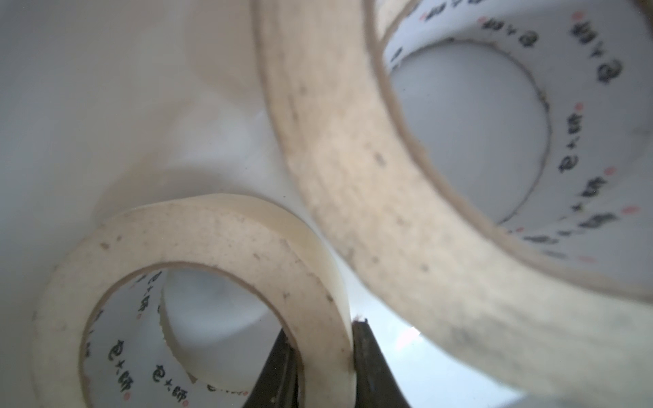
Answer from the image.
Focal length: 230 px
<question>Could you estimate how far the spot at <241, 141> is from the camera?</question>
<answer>0.104 m</answer>
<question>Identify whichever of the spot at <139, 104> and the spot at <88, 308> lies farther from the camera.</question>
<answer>the spot at <139, 104></answer>
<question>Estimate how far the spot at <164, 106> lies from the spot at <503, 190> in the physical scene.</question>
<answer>0.158 m</answer>
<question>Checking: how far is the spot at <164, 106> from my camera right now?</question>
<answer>0.106 m</answer>
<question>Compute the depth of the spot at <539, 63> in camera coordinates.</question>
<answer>0.086 m</answer>
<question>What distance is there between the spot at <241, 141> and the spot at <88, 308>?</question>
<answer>0.077 m</answer>
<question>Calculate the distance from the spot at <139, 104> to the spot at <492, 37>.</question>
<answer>0.155 m</answer>
